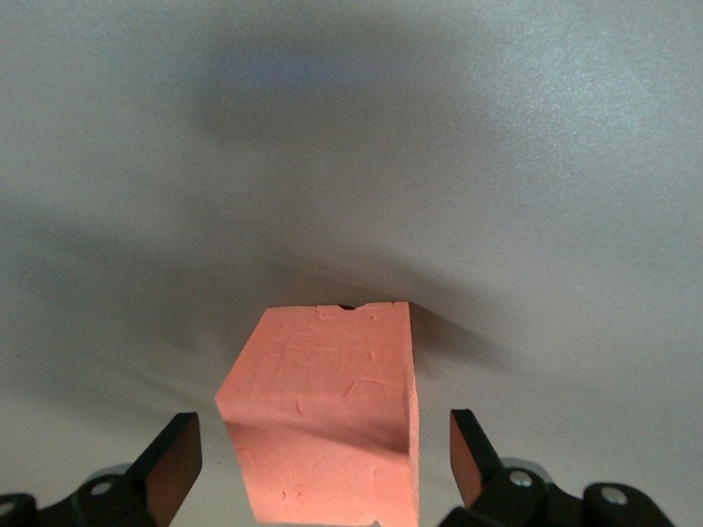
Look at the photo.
The depth of the orange block located at (328, 424) is 12.5 cm.
Lining my fingers up with the orange block located at (328, 424) takes a sideways move of 0.3 cm right.
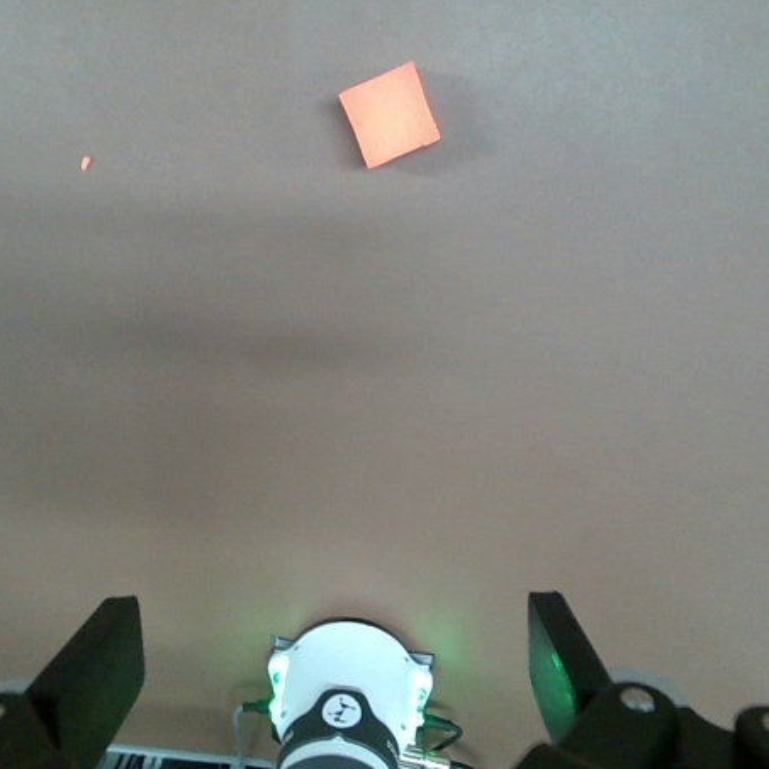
The depth of the orange block located at (389, 116) is 50.7 cm.
Lining my fingers up with the orange block located at (389, 116) takes a sideways move of 2.2 cm right.
